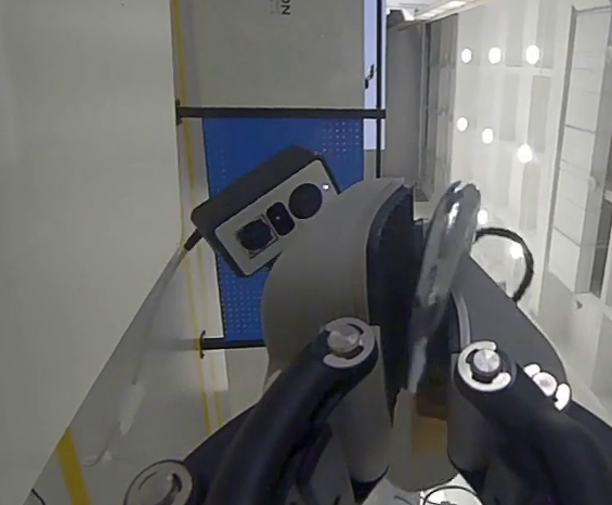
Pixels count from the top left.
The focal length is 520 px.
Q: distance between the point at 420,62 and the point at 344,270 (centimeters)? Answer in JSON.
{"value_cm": 818.9}

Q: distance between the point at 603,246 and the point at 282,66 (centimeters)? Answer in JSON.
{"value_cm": 516.2}

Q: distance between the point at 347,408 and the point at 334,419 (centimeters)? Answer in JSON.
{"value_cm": 0.3}

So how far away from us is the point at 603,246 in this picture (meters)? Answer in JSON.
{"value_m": 6.007}

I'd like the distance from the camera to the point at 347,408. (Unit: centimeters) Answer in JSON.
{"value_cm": 9.1}

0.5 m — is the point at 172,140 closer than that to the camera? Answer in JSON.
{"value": false}

